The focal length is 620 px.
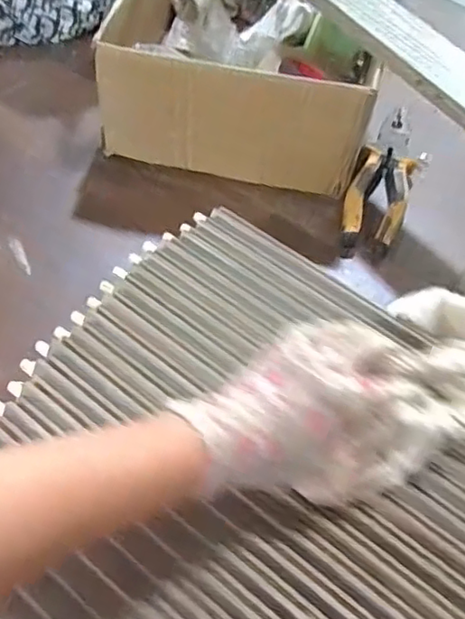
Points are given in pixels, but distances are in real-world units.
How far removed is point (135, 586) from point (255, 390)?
0.135m

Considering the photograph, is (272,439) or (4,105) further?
(4,105)

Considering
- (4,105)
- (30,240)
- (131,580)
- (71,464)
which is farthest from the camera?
(4,105)

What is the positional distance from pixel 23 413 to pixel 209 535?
5.89 inches

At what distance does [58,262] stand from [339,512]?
32.2cm

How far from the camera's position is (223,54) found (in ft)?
2.077

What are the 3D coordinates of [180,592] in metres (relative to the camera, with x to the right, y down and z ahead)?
(-0.031, 0.165, 0.355)

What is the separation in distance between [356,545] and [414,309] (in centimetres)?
18.4

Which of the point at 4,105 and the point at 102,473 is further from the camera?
the point at 4,105

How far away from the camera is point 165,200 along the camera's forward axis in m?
0.603

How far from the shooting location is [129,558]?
355mm

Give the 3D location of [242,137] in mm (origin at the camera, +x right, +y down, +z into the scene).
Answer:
(9, -159, 572)

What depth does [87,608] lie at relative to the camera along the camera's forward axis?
1.126ft

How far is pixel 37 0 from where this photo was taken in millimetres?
669

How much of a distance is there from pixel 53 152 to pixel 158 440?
0.386 meters

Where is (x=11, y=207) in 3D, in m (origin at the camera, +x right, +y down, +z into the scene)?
(-0.208, -0.095, 0.572)

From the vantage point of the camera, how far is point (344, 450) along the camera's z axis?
0.378m

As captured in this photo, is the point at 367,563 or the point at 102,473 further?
the point at 367,563

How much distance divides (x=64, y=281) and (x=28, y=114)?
8.53 inches

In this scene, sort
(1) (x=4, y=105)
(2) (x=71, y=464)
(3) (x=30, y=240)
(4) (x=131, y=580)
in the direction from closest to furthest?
(2) (x=71, y=464) < (4) (x=131, y=580) < (3) (x=30, y=240) < (1) (x=4, y=105)

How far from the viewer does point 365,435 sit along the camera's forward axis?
381mm

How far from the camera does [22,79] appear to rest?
2.200ft

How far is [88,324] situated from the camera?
0.451 metres
